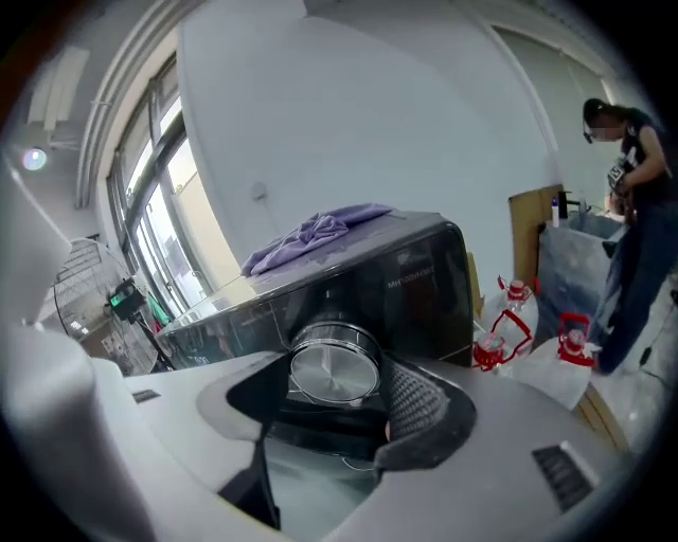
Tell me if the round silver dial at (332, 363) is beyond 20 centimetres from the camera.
No
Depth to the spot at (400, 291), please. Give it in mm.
94 millimetres
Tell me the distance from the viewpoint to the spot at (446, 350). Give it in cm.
10.9 centimetres
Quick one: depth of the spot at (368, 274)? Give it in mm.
93 millimetres
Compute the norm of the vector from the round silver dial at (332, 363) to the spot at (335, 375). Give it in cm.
1.0 centimetres
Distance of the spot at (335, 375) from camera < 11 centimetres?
Yes
